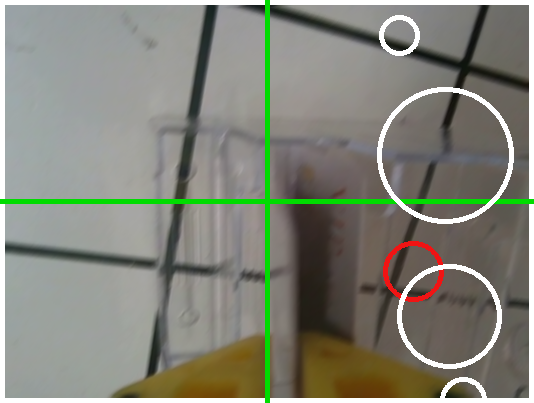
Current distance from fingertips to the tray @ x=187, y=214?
7.3 centimetres
